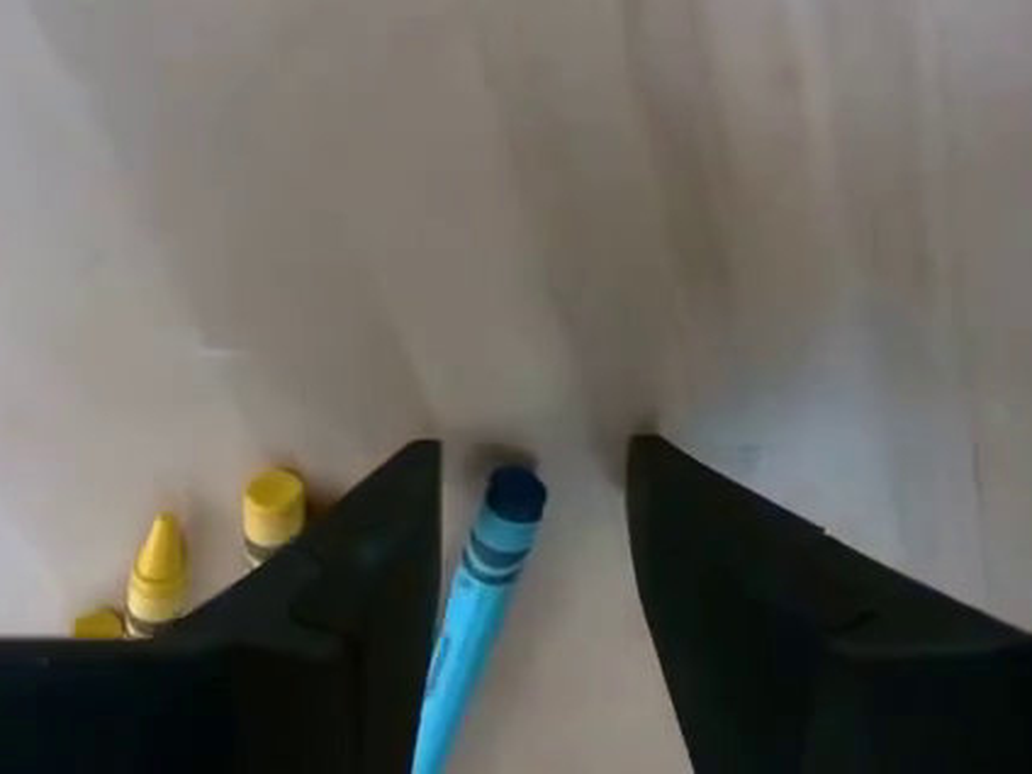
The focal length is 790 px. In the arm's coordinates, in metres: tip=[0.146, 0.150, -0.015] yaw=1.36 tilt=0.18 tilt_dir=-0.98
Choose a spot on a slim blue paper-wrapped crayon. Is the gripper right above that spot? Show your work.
Slim blue paper-wrapped crayon: at (488, 592)
Going straight down, the gripper lands at: (542, 480)
Gap right in the picture ≈ -0.007 m
Gap up in the picture ≈ -0.014 m
Picture right, in the arm's axes = (cos(yaw), sin(yaw)) = (cos(1.36), sin(1.36)) = (0.209, 0.978)
Picture up, in the arm's axes = (-sin(yaw), cos(yaw)) = (-0.978, 0.209)
Move = gap right × picture right + gap up × picture up = -0.007 × (0.209, 0.978) + (-0.014) × (-0.978, 0.209) = (0.012, -0.010) m
Goal = tip + move = (0.146, 0.150) + (0.012, -0.010) = (0.158, 0.140) m
Length of the move = √(0.012² + (-0.010)²) = 0.016 m
Lined up (within 0.02 m)? 0.016 < 0.02, so yes
